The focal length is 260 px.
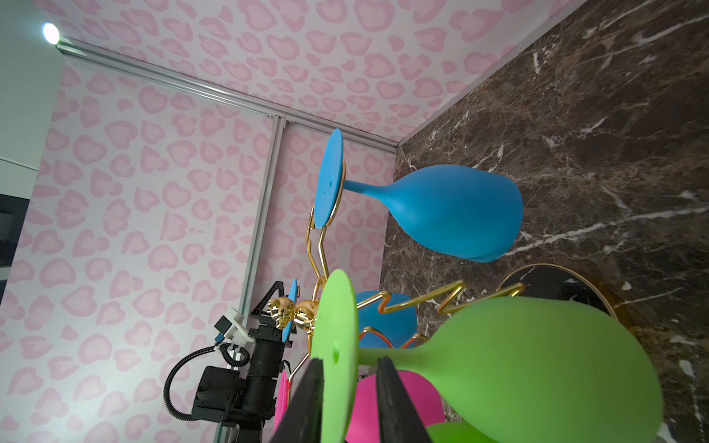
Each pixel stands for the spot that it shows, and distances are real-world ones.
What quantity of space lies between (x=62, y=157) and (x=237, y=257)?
0.49 m

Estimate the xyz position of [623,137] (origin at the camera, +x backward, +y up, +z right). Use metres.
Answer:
(-0.289, 0.085, 0.290)

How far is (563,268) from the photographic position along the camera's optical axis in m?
0.30

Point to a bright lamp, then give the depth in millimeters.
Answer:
[50,32], 624 millimeters

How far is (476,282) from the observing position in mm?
445

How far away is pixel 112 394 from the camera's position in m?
0.65

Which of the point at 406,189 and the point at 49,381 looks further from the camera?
the point at 49,381

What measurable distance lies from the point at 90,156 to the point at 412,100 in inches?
33.97

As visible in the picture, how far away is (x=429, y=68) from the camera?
564mm

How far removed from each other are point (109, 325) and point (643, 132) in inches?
42.05

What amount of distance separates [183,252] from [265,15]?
0.59m

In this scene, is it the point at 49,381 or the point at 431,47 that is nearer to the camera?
the point at 431,47

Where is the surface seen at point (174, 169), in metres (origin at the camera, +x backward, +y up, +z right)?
(-0.727, 0.140, -0.516)

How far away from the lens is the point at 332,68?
0.61 meters

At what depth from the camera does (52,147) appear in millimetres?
648

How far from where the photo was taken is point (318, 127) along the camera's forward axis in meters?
0.83

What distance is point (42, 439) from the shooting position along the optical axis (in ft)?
1.96

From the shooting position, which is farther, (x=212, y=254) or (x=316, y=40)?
(x=212, y=254)
